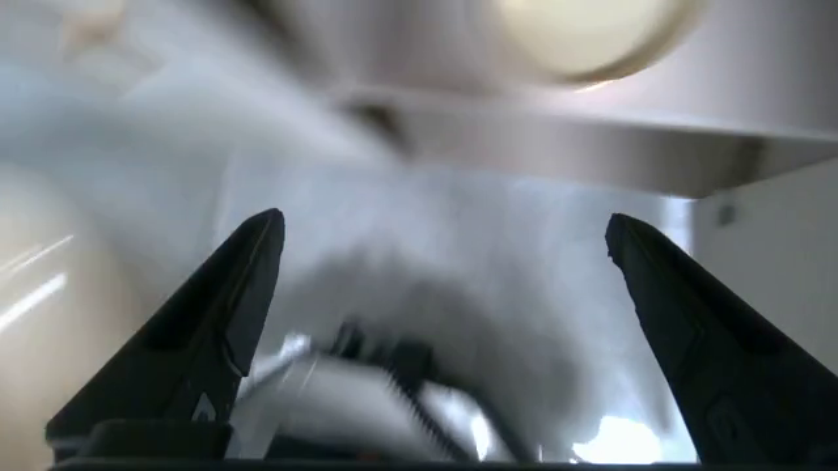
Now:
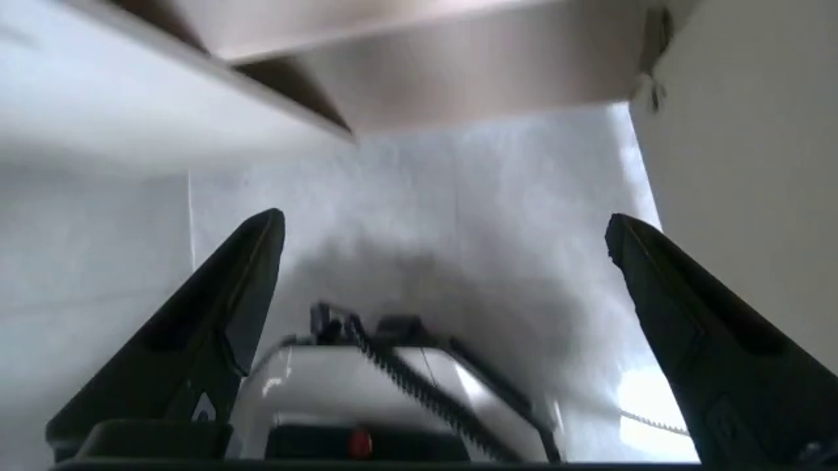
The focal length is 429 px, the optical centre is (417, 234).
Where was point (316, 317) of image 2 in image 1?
[345, 334]
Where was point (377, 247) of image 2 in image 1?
[406, 268]
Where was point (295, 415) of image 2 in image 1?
[307, 425]
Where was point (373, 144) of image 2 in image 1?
[425, 167]
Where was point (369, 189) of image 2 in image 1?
[411, 209]
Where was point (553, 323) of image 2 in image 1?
[559, 381]
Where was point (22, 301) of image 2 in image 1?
[60, 255]
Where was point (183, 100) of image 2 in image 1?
[285, 118]
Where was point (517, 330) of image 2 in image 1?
[524, 379]
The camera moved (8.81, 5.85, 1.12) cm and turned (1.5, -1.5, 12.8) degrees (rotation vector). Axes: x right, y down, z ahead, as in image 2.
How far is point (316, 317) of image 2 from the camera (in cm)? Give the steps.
Same point in image 1: (345, 334)
Lens distortion: small
Corrected for the turn = (345, 334) rotated by (-1.5, 1.5, -12.8) degrees = (381, 358)
Disparity in x = 381 - 316 = 65 px
Pixels from centre = 381 - 417 = -36 px
Depth = (focal length * move right - pixels from centre * move ahead) / disparity = (429 * 8.81 - (-36) * 1.12) / 65 = (3779.49 - (-40.32)) / 65 = 3819.81 / 65 = 58.8 cm
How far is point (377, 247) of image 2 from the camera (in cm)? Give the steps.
Same point in image 1: (406, 268)
Lens distortion: small
Corrected for the turn = (406, 268) rotated by (-1.5, 1.5, -12.8) degrees = (426, 280)
Disparity in x = 426 - 377 = 49 px
Pixels from centre = 426 - 417 = 9 px
Depth = (focal length * move right - pixels from centre * move ahead) / disparity = (429 * 8.81 - 9 * 1.12) / 49 = (3779.49 - 10.08) / 49 = 3769.41 / 49 = 76.9 cm
